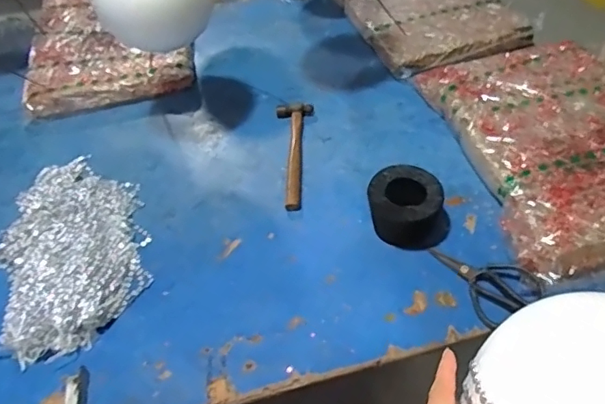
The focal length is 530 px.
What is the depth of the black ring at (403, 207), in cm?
83.8
